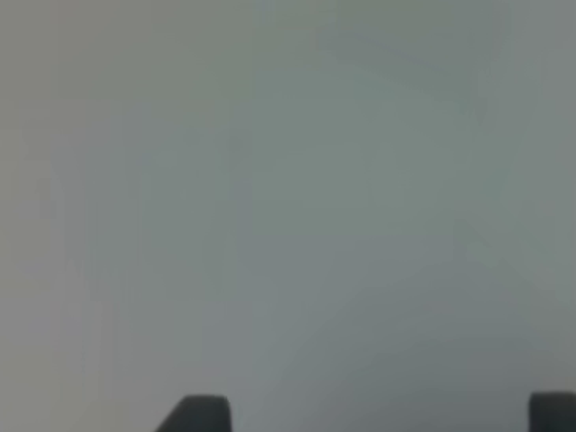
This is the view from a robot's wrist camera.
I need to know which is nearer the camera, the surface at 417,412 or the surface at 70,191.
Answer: the surface at 417,412
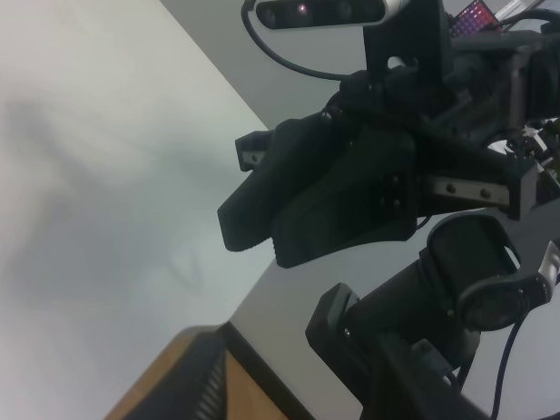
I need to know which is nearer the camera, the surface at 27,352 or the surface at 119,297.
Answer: the surface at 27,352
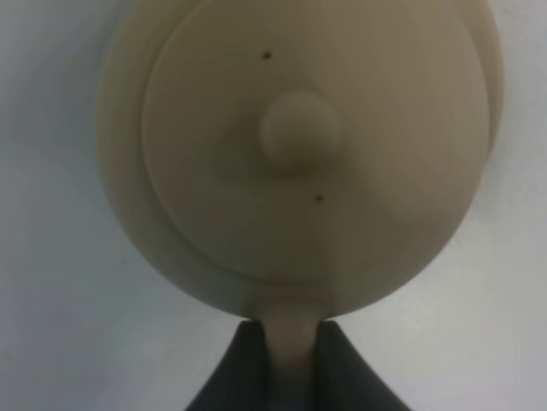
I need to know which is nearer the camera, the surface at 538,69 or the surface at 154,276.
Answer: the surface at 538,69
